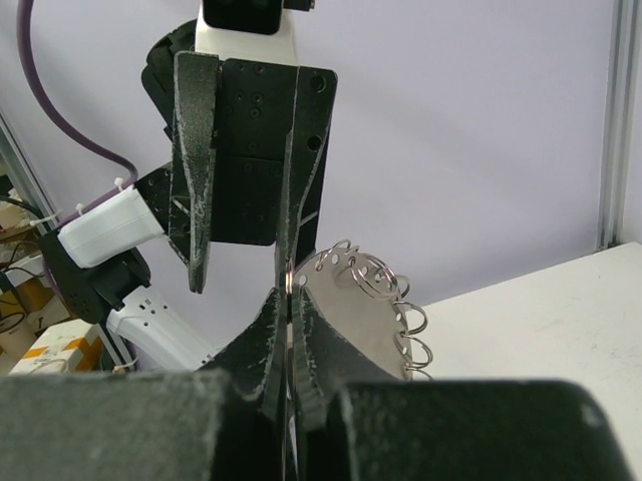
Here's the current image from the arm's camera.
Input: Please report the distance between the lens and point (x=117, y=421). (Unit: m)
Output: around 0.030 metres
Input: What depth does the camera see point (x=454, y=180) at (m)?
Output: around 0.812 metres
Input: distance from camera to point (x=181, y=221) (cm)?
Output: around 23.6 centimetres
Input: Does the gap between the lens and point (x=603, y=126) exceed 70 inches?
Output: no
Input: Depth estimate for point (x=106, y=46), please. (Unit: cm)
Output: around 60.9 centimetres
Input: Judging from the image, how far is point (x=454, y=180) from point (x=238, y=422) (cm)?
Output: around 82.2 centimetres
